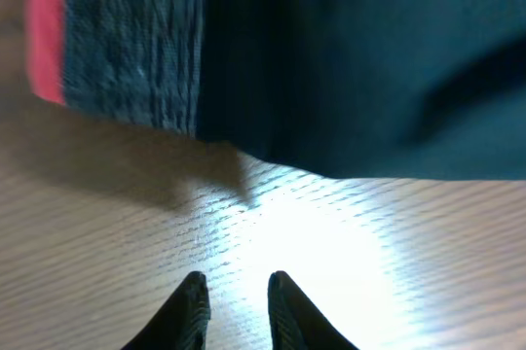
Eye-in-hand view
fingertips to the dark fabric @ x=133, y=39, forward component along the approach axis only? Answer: 2.3 cm
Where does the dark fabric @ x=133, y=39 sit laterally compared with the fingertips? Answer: left: 2.8 cm
